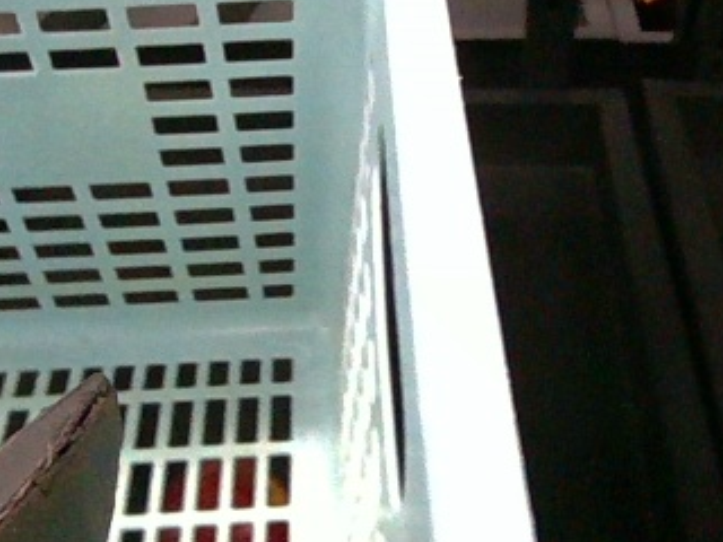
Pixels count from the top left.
I'm trying to figure out if pixel <1, 46> or pixel <132, 190> is closer to the camera. Which?
pixel <1, 46>
which is deeper pixel <419, 396> or pixel <342, 95>
pixel <342, 95>
Estimate the extra distance from the camera to pixel <640, 48> compared with pixel <462, 204>. Give it in cm. Leave out the unit.
62
Estimate the distance from the camera to pixel <202, 312>. Give it in cm. Leave out the unit.
38
Next, the distance between pixel <202, 312> and pixel <462, 204>. Give it in cm. Leave out the unit.
22
